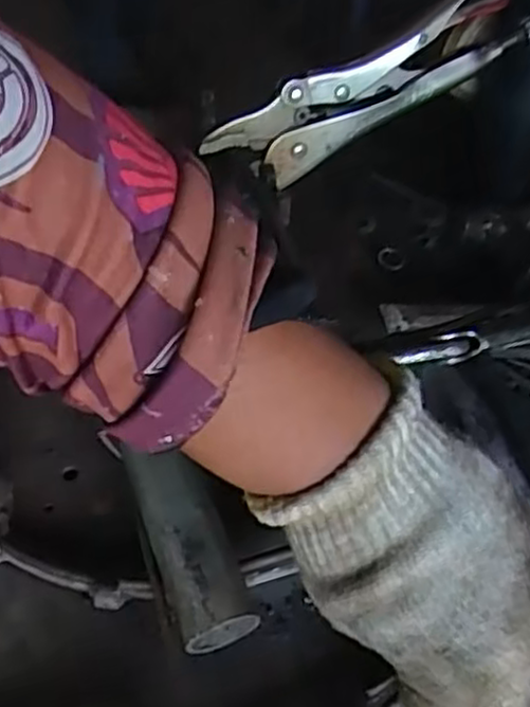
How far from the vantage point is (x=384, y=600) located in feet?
0.88

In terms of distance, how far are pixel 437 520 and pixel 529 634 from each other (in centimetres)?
5.1

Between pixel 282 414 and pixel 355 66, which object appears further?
pixel 355 66

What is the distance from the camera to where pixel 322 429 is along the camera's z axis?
0.25 metres

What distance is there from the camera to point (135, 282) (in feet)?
0.67

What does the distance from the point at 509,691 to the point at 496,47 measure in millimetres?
307

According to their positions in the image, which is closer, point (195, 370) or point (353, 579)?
point (195, 370)

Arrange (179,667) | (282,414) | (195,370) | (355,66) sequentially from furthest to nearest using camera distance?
(355,66) > (179,667) > (282,414) > (195,370)

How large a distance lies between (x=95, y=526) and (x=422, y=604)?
0.575 feet

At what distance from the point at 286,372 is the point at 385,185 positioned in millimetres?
366

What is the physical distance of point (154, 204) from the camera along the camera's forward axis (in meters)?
0.21

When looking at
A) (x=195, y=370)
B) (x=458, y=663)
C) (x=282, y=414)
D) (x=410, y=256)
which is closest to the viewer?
(x=195, y=370)

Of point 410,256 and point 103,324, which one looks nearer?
point 103,324

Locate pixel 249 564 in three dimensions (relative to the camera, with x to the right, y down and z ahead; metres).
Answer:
(-0.007, 0.094, 0.354)

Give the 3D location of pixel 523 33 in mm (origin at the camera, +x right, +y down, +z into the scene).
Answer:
(137, -170, 404)

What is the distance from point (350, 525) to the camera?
0.26 m

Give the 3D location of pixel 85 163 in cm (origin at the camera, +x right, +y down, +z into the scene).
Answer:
(-4.5, -4.7, 18.8)

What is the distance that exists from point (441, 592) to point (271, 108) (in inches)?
9.20

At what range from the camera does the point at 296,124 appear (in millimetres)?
384

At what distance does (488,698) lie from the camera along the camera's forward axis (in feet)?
0.90

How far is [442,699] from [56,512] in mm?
200

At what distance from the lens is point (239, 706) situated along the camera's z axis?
1.114ft

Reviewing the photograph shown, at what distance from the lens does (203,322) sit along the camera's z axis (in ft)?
0.68
